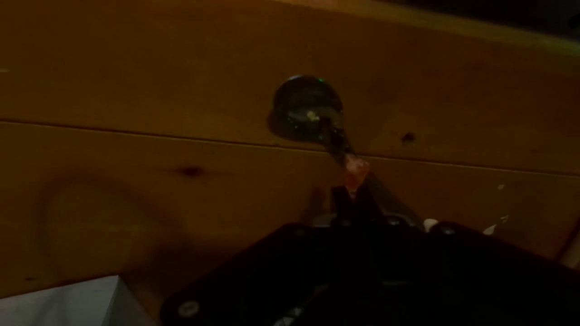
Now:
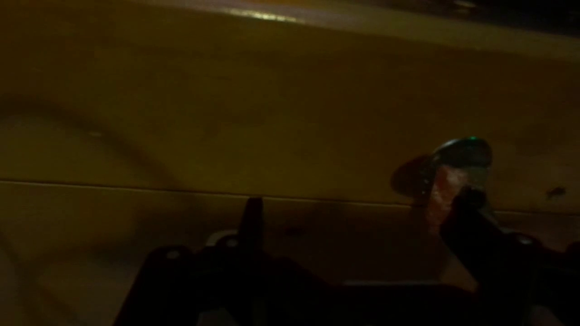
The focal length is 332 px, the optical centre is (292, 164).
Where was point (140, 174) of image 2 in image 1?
[47, 112]
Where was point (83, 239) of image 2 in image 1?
[0, 176]
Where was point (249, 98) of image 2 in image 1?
[133, 43]
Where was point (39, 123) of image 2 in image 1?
out of view
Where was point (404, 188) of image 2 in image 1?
[280, 131]
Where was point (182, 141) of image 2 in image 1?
[81, 81]
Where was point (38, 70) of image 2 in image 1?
out of view
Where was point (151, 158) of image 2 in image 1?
[55, 96]
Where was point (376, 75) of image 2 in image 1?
[236, 27]
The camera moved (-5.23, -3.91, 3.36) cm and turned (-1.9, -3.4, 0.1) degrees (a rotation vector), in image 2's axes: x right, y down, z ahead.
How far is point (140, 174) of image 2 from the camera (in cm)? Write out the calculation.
Same point in image 1: (47, 112)
Lens distortion: small
Without the rotation = (47, 112) rotated by (1.9, 3.4, -0.1) degrees = (75, 103)
Parallax in y = 103 - 174 = -71 px
Pixels from centre = 103 - 164 = -61 px
Depth = (focal length × move down - pixels from centre × move ahead) / parallax = (332 × (-3.91) - (-61) × 3.36) / (-71) = (-1298.12 - (-204.96)) / (-71) = -1093.16 / (-71) = 15.4 cm
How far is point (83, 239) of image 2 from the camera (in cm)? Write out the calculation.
Same point in image 1: (0, 176)
Lens distortion: small
Without the rotation = (0, 176) rotated by (1.9, 3.4, -0.1) degrees = (33, 165)
Parallax in y = 165 - 239 = -74 px
Pixels from centre = 165 - 164 = 1 px
Depth = (focal length × move down - pixels from centre × move ahead) / parallax = (332 × (-3.91) - 1 × 3.36) / (-74) = (-1298.12 - 3.36) / (-74) = -1301.48 / (-74) = 17.6 cm
